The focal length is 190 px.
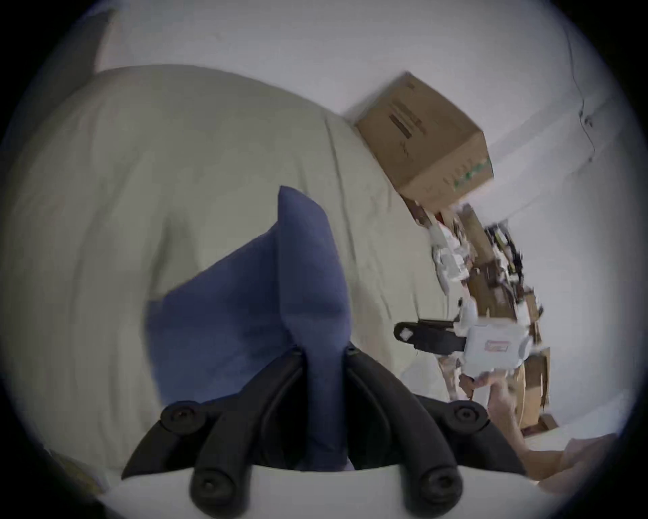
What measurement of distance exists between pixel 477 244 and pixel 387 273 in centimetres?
146.9

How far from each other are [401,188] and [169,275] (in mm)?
870

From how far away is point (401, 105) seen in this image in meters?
0.730

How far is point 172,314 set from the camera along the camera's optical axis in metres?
0.161

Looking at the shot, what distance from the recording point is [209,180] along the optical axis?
0.262 m

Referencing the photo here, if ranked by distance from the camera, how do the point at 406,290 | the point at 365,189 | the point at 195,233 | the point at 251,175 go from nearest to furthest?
the point at 195,233
the point at 251,175
the point at 406,290
the point at 365,189

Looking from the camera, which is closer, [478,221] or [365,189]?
[365,189]

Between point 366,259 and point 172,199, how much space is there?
381 millimetres

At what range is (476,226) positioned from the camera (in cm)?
135.2

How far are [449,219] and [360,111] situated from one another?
0.933 m

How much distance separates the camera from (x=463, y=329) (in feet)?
0.717

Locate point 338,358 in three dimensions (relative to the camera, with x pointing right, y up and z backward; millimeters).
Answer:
(7, -49, -88)

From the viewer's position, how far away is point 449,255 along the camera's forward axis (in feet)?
2.412

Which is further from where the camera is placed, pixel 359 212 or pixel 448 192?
pixel 448 192

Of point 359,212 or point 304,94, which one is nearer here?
point 359,212

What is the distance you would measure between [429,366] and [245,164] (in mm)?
630

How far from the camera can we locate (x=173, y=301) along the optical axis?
0.551 feet

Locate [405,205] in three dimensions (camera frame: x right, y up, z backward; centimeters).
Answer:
(35.0, 23.7, -76.4)

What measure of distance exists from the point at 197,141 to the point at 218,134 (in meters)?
0.056

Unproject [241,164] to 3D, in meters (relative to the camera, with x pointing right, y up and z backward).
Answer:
(-0.158, 0.184, -0.317)

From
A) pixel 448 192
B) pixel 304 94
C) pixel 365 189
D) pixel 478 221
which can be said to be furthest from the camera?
pixel 478 221

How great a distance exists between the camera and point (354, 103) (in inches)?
33.79

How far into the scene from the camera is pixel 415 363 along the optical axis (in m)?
0.379
